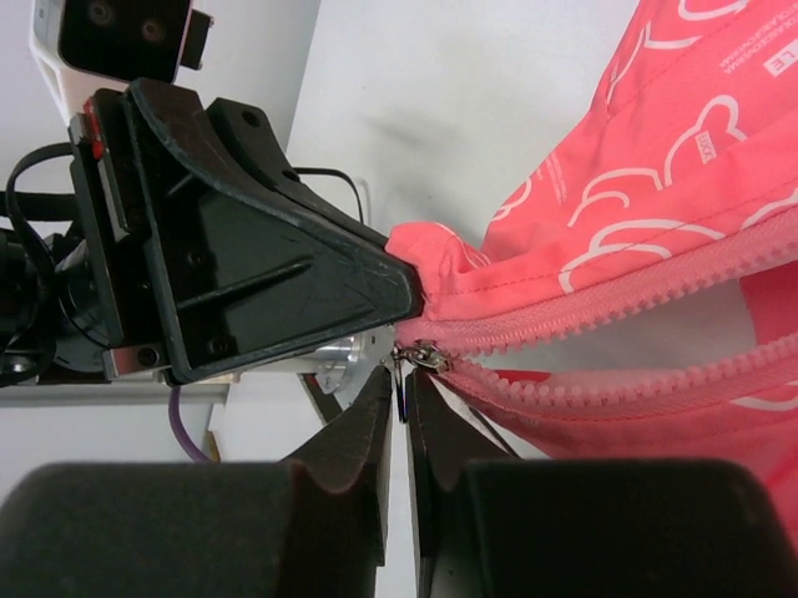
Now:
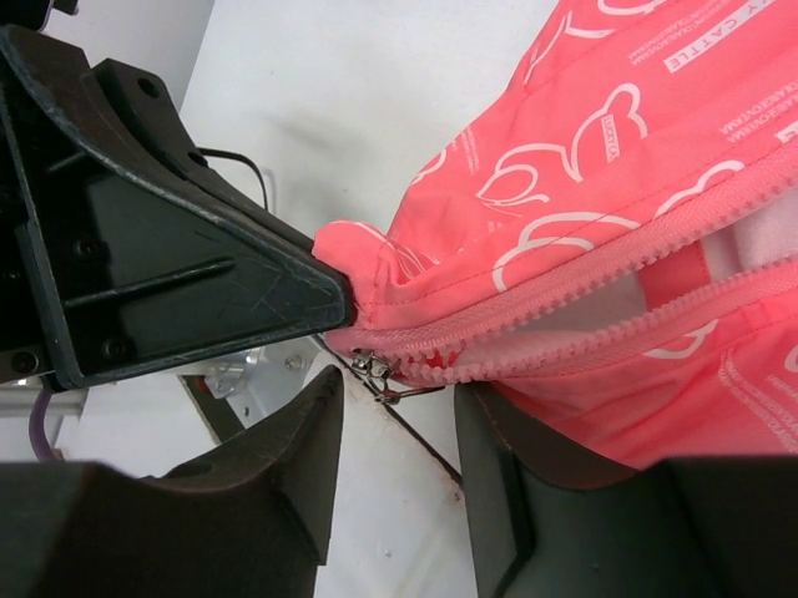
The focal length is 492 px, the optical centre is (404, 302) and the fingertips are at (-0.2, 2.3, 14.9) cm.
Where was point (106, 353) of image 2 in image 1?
[211, 349]
